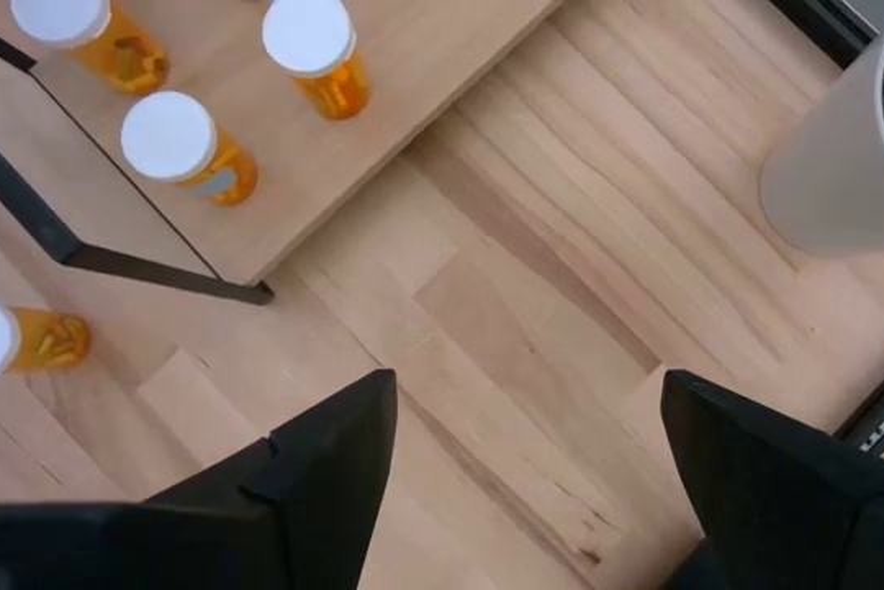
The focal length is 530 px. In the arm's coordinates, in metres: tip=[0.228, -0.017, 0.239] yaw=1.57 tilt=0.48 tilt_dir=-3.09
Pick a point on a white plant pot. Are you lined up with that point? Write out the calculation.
White plant pot: pixel (847, 205)
Where the gripper would land: (512, 368)
Gap right in the image ≈ 0.180 m
Gap up in the image ≈ 0.088 m
Image right, in the arm's axes = (cos(yaw), sin(yaw)) = (cos(1.57), sin(1.57)) = (0.001, 1.000)
Image up, in the arm's axes = (-sin(yaw), cos(yaw)) = (-1.000, 0.001)
Move = gap right · image right + gap up · image up = 0.180 · (0.001, 1.000) + 0.088 · (-1.000, 0.001) = (-0.088, 0.180) m
New position = tip + move = (0.228, -0.017) + (-0.088, 0.180) = (0.140, 0.163) m
Length of the move = √((-0.088)² + 0.180²) = 0.200 m
Lined up (within 0.02 m)? 0.200 ≥ 0.02, so no
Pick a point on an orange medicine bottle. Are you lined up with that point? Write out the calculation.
Orange medicine bottle: pixel (310, 31)
Where the gripper would land: (512, 368)
Gap right in the image ≈ -0.104 m
Gap up in the image ≈ 0.171 m
Image right, in the arm's axes = (cos(yaw), sin(yaw)) = (cos(1.57), sin(1.57)) = (0.001, 1.000)
Image up, in the arm's axes = (-sin(yaw), cos(yaw)) = (-1.000, 0.001)
Move = gap right · image right + gap up · image up = -0.104 · (0.001, 1.000) + 0.171 · (-1.000, 0.001) = (-0.171, -0.104) m
New position = tip + move = (0.228, -0.017) + (-0.171, -0.104) = (0.057, -0.121) m
Length of the move = √((-0.171)² + (-0.104)²) = 0.200 m
Lined up (within 0.02 m)? 0.200 ≥ 0.02, so no
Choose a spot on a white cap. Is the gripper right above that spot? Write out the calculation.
White cap: pixel (167, 125)
Where the gripper would land: (512, 368)
Gap right in the image ≈ -0.173 m
Gap up in the image ≈ 0.122 m
Image right, in the arm's axes = (cos(yaw), sin(yaw)) = (cos(1.57), sin(1.57)) = (0.001, 1.000)
Image up, in the arm's axes = (-sin(yaw), cos(yaw)) = (-1.000, 0.001)
Move = gap right · image right + gap up · image up = -0.173 · (0.001, 1.000) + 0.122 · (-1.000, 0.001) = (-0.122, -0.173) m
New position = tip + move = (0.228, -0.017) + (-0.122, -0.173) = (0.106, -0.190) m
Length of the move = √((-0.122)² + (-0.173)²) = 0.212 m
Lined up (within 0.02 m)? 0.212 ≥ 0.02, so no
